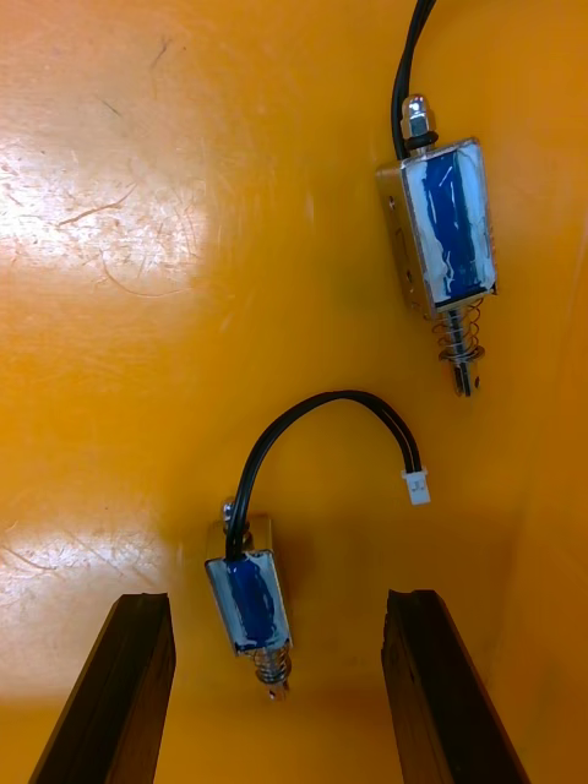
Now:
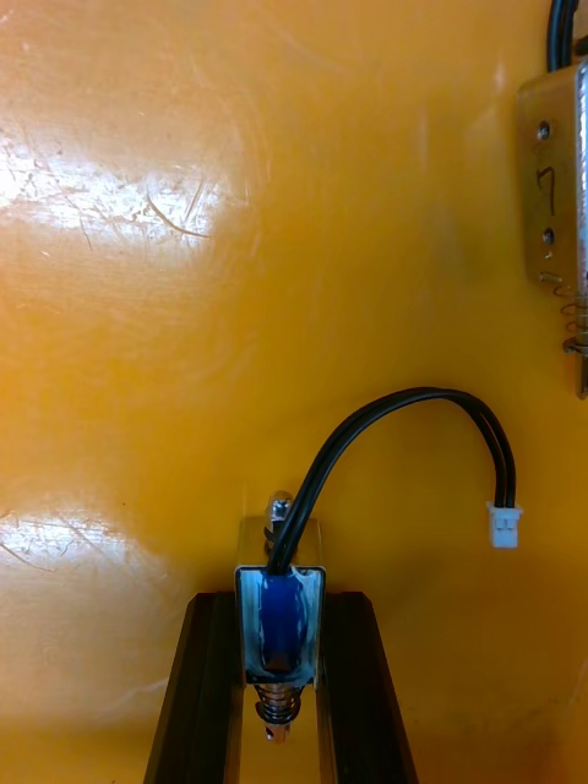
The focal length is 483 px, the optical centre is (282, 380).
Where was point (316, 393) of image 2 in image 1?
[252, 407]
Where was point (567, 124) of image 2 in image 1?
[403, 201]
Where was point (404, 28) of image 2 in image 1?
[287, 134]
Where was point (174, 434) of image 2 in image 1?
[142, 448]
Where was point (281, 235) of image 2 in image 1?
[211, 289]
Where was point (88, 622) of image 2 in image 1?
[85, 610]
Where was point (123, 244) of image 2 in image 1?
[90, 306]
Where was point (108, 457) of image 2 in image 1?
[91, 471]
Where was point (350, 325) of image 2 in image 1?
[272, 352]
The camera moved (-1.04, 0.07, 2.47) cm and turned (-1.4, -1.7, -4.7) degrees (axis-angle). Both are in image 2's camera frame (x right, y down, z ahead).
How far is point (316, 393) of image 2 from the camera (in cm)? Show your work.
Match in image 1: (252, 407)
Lens distortion: small
Corrected for the turn = (252, 407) rotated by (1.4, 1.7, 4.7) degrees = (265, 393)
Disparity in x = 265 − 316 = -51 px
Pixels from centre = 265 − 282 = -17 px
Depth = (focal length × move right − pixels from centre × move ahead) / disparity = (483 × (-1.04) − (-17) × 2.47) / (-51) = (-502.32 − (-41.99)) / (-51) = -460.33 / (-51) = 9.0 cm
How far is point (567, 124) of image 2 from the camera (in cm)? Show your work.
Match in image 1: (403, 201)
Lens distortion: small
Corrected for the turn = (403, 201) rotated by (1.4, 1.7, 4.7) degrees = (435, 197)
Disparity in x = 435 − 567 = -132 px
Pixels from centre = 435 − 282 = 153 px
Depth = (focal length × move right − pixels from centre × move ahead) / disparity = (483 × (-1.04) − 153 × 2.47) / (-132) = (-502.32 − 377.91) / (-132) = -880.23 / (-132) = 6.7 cm
